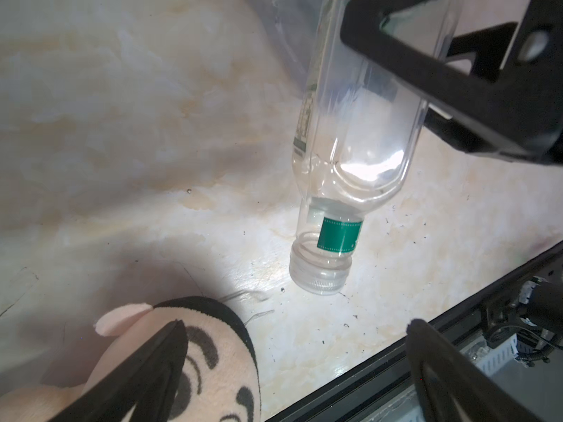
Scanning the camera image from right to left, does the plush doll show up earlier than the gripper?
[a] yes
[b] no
b
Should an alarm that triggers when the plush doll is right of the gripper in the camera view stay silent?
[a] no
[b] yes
b
